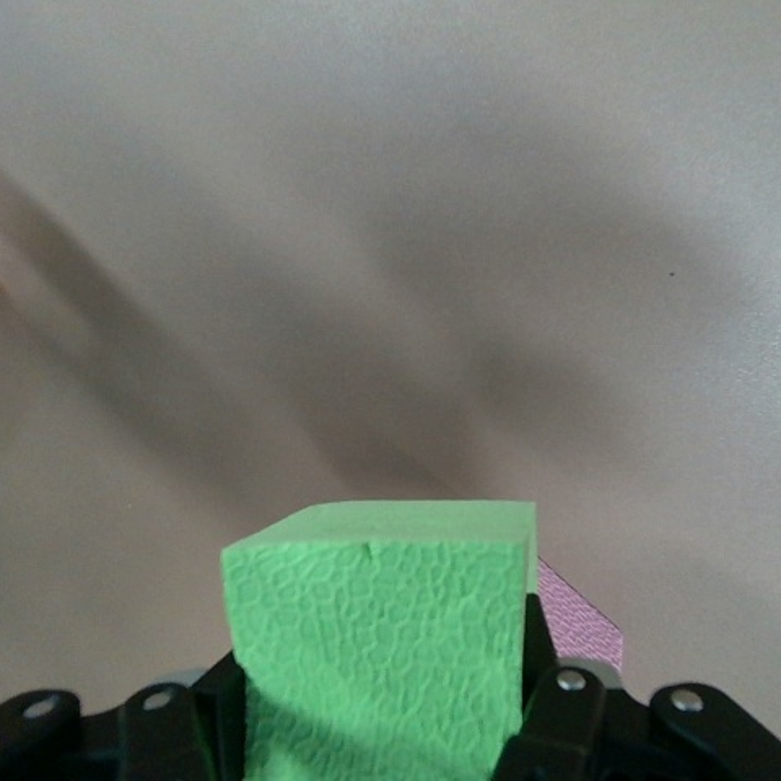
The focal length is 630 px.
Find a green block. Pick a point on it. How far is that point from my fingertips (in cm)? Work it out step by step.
Where the fingertips would meet: pixel (406, 622), depth ≈ 16.4 cm
Green block: pixel (376, 610), depth ≈ 11.5 cm
Forward = object depth - fingertip depth = 11.5 - 16.4 = -4.9 cm
Right of the fingertips ≈ -0.2 cm
Down from the fingertips ≈ -2.0 cm
Distance = √(forward² + right² + down²) = √((-4.9)² + (-0.2)² + (-2.0)²) = 5.3 cm
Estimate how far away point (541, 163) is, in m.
0.238
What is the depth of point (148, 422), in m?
0.326
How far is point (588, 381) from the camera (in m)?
0.248
